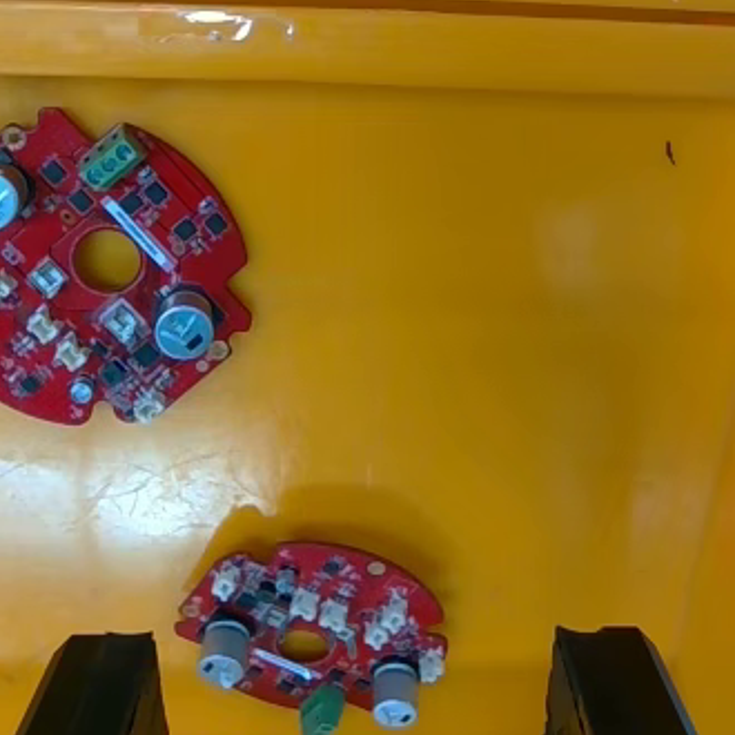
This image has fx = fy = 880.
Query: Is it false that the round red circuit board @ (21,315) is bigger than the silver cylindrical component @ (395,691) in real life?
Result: No.
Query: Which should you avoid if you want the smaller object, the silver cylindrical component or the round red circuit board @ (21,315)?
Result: The round red circuit board.
